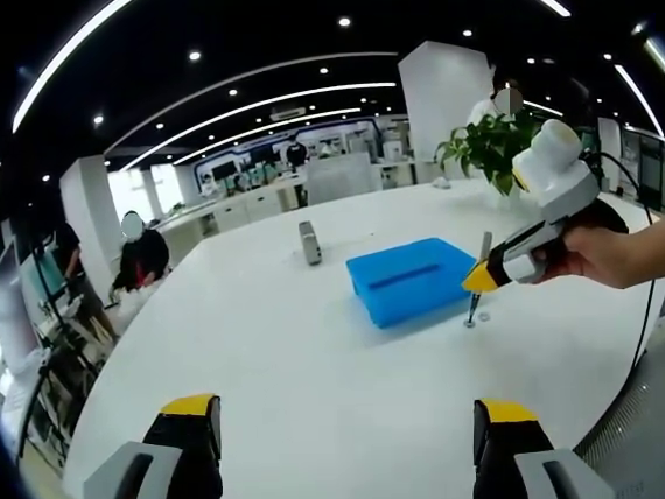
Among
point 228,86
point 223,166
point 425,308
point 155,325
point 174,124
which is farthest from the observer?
point 223,166

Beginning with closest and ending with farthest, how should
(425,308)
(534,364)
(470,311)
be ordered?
(534,364) < (470,311) < (425,308)

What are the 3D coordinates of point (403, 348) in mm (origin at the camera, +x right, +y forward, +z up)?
(82, 262, -114)

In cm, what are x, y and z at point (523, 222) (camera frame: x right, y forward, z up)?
(51.7, 52.8, 9.5)

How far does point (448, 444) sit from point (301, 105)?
18.935ft

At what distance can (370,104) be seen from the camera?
16.071 ft

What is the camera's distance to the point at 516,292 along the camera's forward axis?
296 millimetres

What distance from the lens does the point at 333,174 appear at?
66.34 inches

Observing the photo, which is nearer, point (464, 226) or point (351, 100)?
point (464, 226)

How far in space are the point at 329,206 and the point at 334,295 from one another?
69.1 cm

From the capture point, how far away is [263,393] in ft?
0.79

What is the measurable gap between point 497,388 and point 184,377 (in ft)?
1.31

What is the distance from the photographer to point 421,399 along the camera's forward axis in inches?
7.57

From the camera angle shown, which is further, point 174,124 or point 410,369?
point 174,124

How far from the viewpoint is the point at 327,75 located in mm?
3590

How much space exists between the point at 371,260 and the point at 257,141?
551.5 cm

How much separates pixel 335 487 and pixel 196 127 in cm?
501.1

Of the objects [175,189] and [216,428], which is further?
[175,189]

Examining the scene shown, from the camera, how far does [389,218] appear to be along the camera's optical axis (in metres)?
0.72

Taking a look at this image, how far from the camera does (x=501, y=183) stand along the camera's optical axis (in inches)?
22.87

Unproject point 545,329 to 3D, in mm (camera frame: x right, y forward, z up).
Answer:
(268, 213, -91)

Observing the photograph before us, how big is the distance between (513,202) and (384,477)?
2.716 feet

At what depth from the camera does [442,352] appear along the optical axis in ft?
0.79
